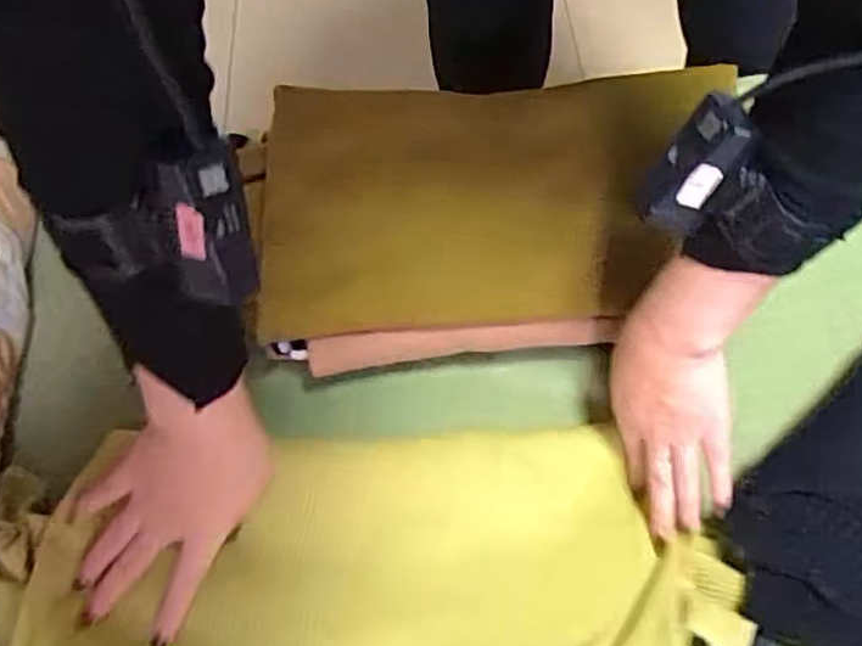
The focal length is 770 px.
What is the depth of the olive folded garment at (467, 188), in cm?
52.6
